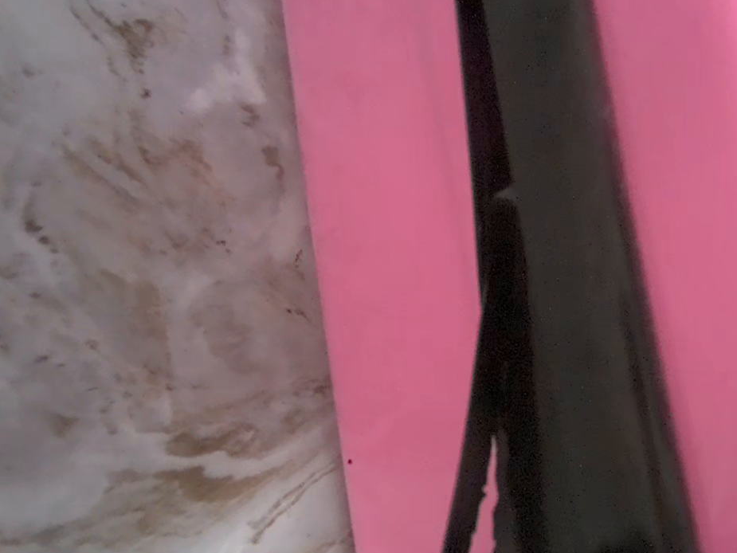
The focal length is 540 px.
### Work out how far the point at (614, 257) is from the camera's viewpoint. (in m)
0.066 metres.

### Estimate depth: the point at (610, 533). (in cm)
6.5 centimetres.

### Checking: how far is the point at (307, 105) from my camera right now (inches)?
7.6 inches.

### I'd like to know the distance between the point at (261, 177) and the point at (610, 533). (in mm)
151 millimetres.

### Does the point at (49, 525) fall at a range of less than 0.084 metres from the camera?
Nope.

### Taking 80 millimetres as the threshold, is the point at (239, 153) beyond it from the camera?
Yep.

